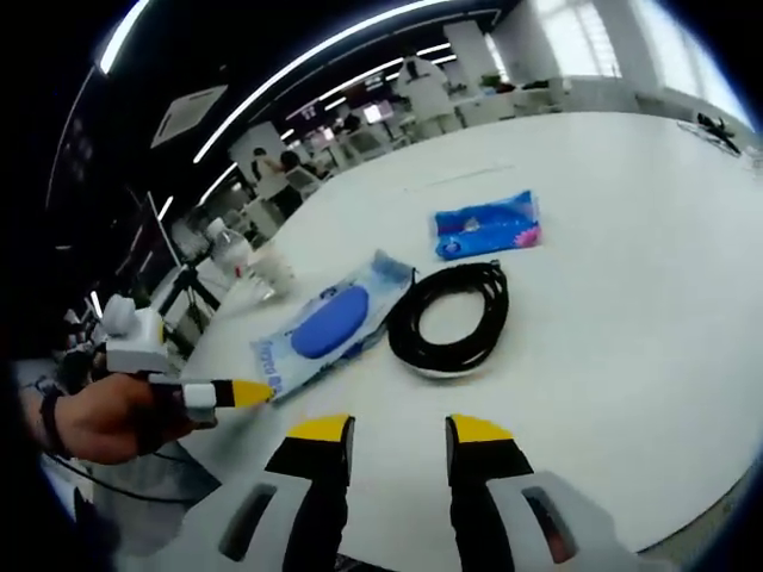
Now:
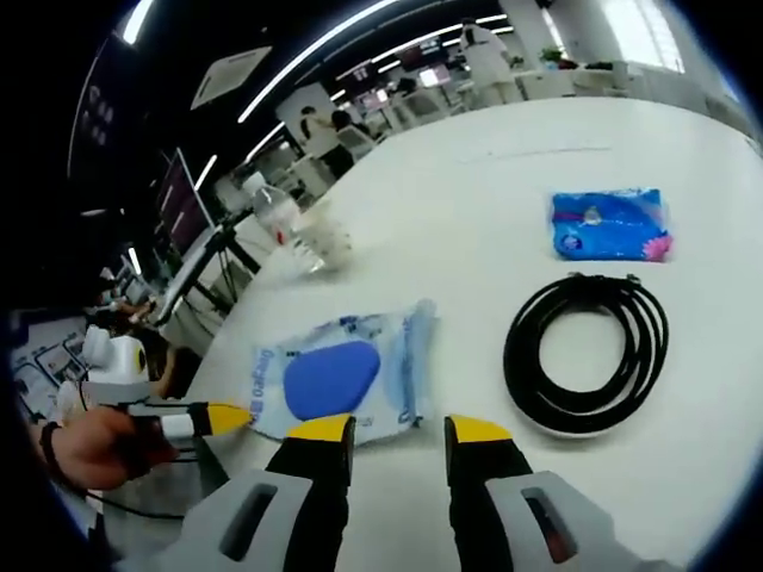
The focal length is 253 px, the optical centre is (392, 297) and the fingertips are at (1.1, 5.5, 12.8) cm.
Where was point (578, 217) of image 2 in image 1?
[459, 227]
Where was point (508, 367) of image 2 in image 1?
[393, 337]
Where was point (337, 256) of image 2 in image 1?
[283, 284]
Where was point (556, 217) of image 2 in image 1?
[440, 231]
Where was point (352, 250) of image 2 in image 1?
[295, 279]
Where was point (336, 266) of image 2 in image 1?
[282, 293]
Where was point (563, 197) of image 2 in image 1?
[444, 214]
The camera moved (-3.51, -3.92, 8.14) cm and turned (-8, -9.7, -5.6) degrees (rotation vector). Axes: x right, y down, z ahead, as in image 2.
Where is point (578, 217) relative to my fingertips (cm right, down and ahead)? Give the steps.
Same point in image 1: (459, 227)
Lens distortion: too large to triangulate
Depth ≈ 18.2 cm
Right of the camera ≈ 17.6 cm
Down from the camera ≈ -7.6 cm
From the fingertips = (right, down, depth) - fingertips = (17.6, -7.6, 18.2) - (1.1, 5.5, 12.8) = (16.5, -13.1, 5.4) cm
If I closed now, would that point be between the fingertips? no
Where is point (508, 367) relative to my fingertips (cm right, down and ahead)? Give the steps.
Same point in image 1: (393, 337)
Lens distortion: too large to triangulate
Depth ≈ 14.0 cm
Right of the camera ≈ 7.2 cm
Down from the camera ≈ 4.3 cm
From the fingertips = (right, down, depth) - fingertips = (7.2, 4.3, 14.0) - (1.1, 5.5, 12.8) = (6.1, -1.2, 1.2) cm
If I closed now, would that point be between the fingertips? no
